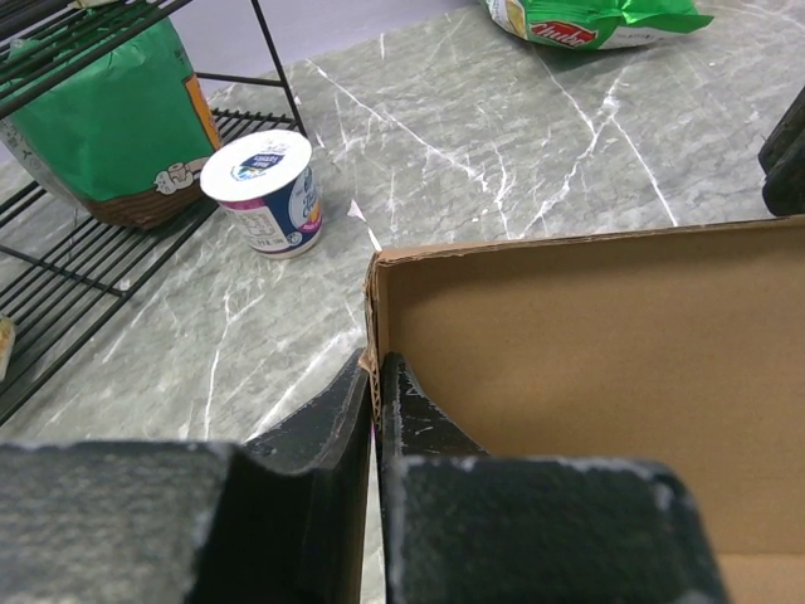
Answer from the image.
When packing items in order from the camera's right side to its left side, would the gripper be packed before the yogurt cup? Answer in JSON.
=> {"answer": "yes"}
Which image direction, left or right, takes a centred tool toward the paper box located at [652, 345]? Answer in JSON.
=> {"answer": "right"}
